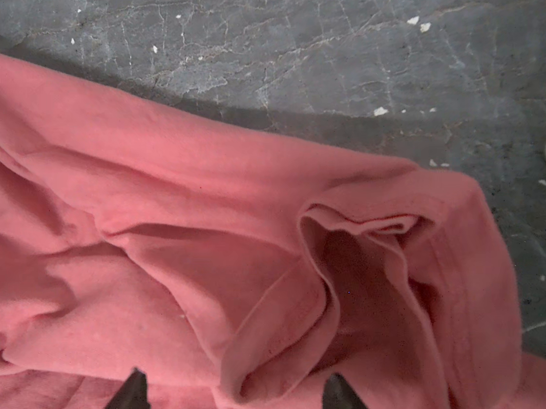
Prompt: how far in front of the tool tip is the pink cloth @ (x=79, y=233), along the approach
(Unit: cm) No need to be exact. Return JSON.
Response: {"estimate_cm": 11}

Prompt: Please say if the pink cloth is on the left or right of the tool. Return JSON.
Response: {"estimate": "left"}

